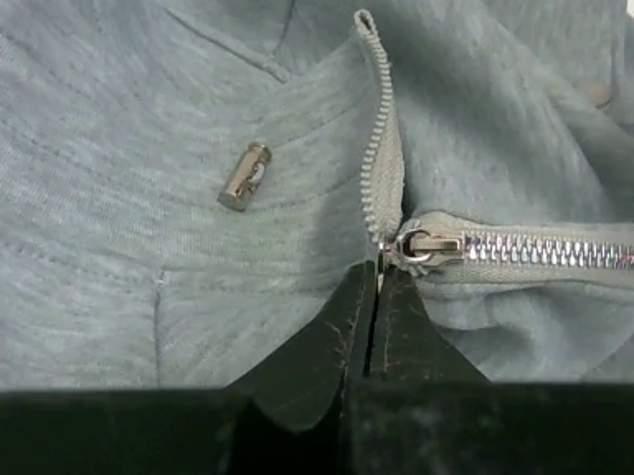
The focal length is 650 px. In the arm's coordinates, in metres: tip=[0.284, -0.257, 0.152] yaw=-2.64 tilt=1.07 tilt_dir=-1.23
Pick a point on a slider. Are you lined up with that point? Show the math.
Slider: pixel (421, 248)
Where the gripper would land, going straight down: (306, 302)
Offset right in the picture: about 0.011 m
Offset up in the picture: about 0.009 m
Picture right, in the arm's axes = (cos(yaw), sin(yaw)) = (cos(-2.64), sin(-2.64)) = (-0.877, -0.481)
Picture up, in the arm's axes = (-sin(yaw), cos(yaw)) = (0.481, -0.877)
Move = offset right * picture right + offset up * picture up = 0.011 * (-0.877, -0.481) + 0.009 * (0.481, -0.877) = (-0.005, -0.013) m
New position = tip + move = (0.284, -0.257) + (-0.005, -0.013) = (0.279, -0.270) m
Distance to move = sqrt((-0.005)^2 + (-0.013)^2) = 0.014 m
Lined up (within 0.02 m)? 0.014 < 0.02, so yes
